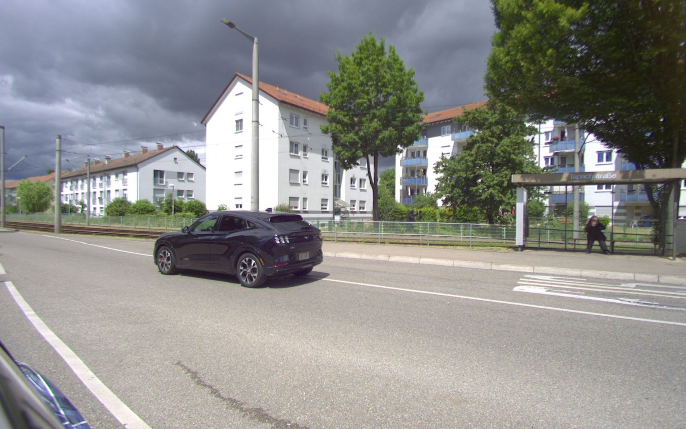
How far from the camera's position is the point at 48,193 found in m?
74.0

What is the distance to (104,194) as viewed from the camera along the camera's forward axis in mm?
60147

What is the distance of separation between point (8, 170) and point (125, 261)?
3487 centimetres

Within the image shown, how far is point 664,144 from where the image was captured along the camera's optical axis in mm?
11049

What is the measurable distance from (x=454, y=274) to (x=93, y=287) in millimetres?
7910

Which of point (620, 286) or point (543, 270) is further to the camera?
point (543, 270)

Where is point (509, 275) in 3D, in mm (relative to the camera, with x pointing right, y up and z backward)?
(4067, -1438, -8900)

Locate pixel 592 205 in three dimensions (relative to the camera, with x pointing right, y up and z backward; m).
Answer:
(25.51, 0.95, -37.35)

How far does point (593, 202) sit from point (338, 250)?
3957 cm

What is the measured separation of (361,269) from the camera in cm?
961

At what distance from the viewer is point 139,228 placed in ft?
112

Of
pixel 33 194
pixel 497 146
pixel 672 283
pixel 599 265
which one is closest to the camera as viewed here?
pixel 672 283

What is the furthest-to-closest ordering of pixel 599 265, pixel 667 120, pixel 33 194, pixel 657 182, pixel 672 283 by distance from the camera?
1. pixel 33 194
2. pixel 657 182
3. pixel 667 120
4. pixel 599 265
5. pixel 672 283

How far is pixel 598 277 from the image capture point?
845 centimetres

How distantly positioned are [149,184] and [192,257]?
2028 inches

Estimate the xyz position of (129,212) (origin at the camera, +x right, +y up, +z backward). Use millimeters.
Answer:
(-24296, 235, -40536)

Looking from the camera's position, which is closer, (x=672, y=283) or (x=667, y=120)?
(x=672, y=283)

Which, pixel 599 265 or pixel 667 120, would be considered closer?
pixel 599 265

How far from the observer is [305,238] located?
21.9ft

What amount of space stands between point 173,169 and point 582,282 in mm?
57992

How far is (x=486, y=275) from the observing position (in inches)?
345

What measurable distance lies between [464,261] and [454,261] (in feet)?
0.98

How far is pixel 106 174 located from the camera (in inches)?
2359
